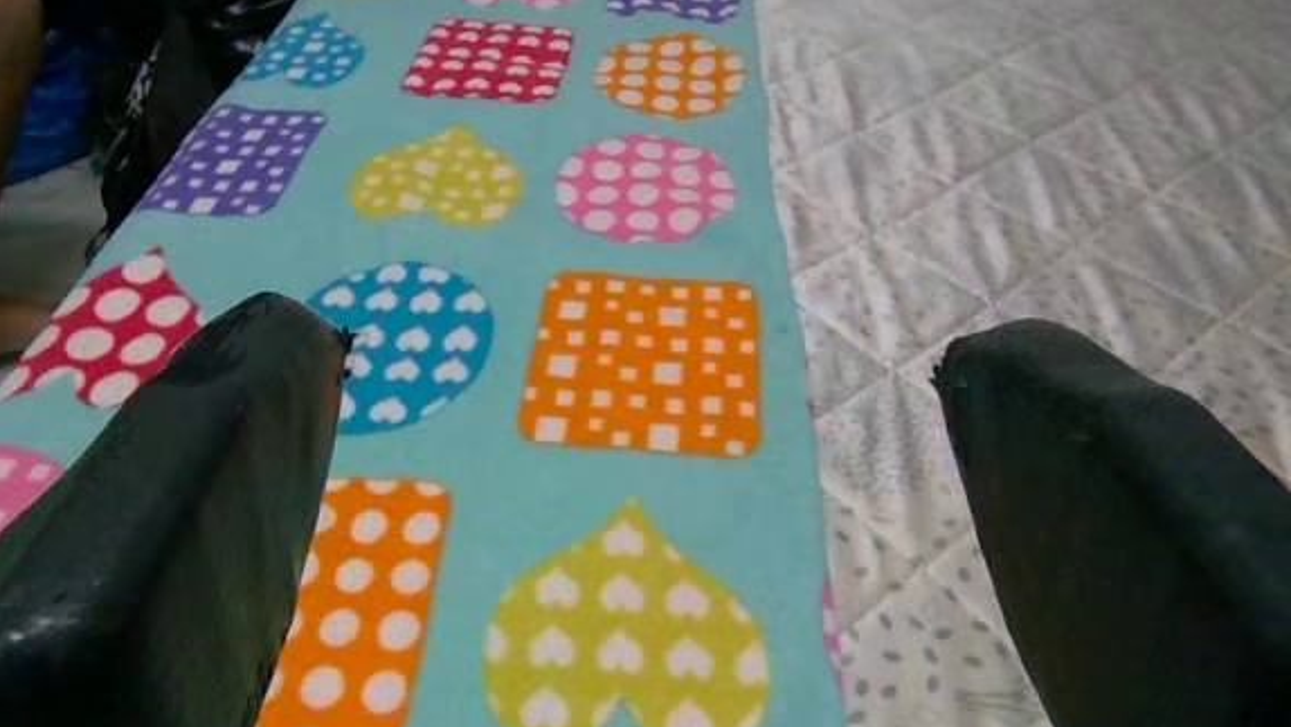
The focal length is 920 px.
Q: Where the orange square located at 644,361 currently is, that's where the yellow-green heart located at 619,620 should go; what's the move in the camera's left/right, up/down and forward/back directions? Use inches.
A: 0.8 inches to the right / 4.5 inches up / 4.8 inches forward
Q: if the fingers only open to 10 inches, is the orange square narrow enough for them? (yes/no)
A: yes
